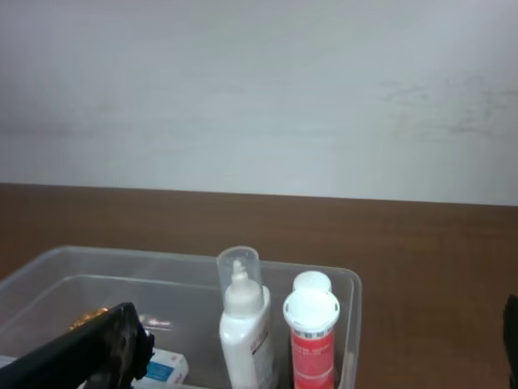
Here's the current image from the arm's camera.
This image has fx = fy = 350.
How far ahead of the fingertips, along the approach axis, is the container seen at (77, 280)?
22.3 centimetres

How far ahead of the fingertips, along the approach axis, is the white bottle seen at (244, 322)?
12.3 centimetres

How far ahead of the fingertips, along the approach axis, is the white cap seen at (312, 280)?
14.7 centimetres

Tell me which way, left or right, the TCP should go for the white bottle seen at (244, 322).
left

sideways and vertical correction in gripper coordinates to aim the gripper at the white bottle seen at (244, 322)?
left: 4.7 centimetres, down: 12.2 centimetres

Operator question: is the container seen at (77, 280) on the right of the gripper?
no

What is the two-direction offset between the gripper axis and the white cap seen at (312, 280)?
right: 0.3 centimetres, down: 10.2 centimetres

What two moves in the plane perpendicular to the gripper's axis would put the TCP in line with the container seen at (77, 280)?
left: 24.6 centimetres, down: 16.6 centimetres

